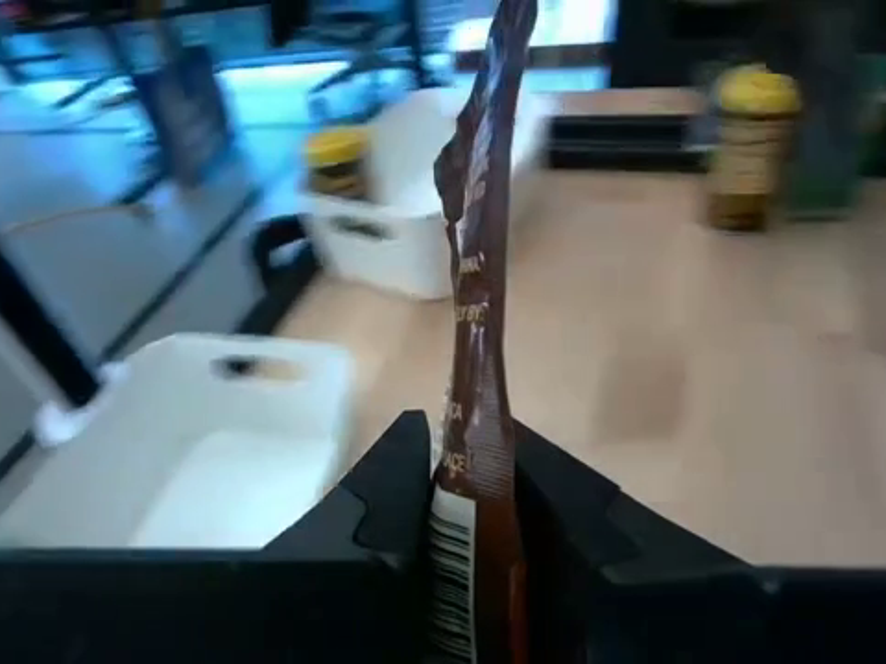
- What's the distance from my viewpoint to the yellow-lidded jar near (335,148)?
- 43 cm.
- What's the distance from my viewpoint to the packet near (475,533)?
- 7 cm.
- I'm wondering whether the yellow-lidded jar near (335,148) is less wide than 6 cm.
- Yes.
